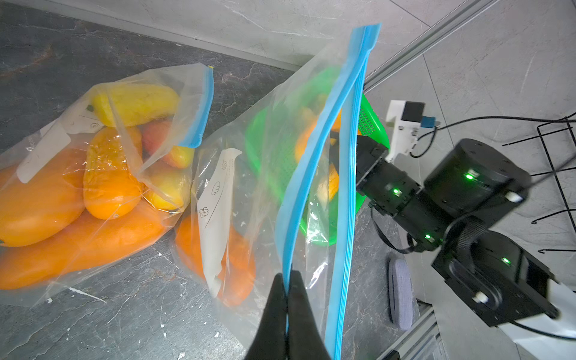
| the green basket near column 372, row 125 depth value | 536 millimeters |
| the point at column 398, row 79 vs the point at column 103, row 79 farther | the point at column 398, row 79 |
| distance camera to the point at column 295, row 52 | 544 millimeters |
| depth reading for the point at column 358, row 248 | 531 millimeters |
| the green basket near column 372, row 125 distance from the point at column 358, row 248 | 308 millimeters |
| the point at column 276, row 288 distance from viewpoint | 81 millimeters |
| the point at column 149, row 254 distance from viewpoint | 308 millimeters |
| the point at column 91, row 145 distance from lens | 221 millimeters |
